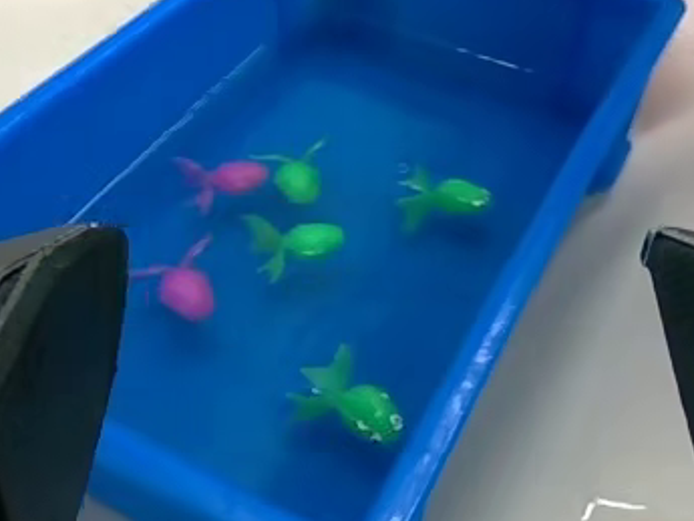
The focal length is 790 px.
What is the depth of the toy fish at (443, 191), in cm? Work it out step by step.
Actual size ≈ 3.2 cm
Edges: (398, 203), (474, 183)
Size in the image = √((474 − 398)² + (203 − 183)²) = 79 px
Distance = focal length × actual size / size in the image = 790 × 3.2 / 79 = 32.0 cm
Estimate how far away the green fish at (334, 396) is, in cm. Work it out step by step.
Actual size ≈ 3.1 cm
Edges: (311, 369), (372, 441)
Size in the image = √((372 − 311)² + (441 − 369)²) = 94 px
Distance = focal length × actual size / size in the image = 790 × 3.1 / 94 = 26.1 cm
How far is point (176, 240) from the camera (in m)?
0.298
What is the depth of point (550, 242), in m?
0.229
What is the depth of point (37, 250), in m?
0.074
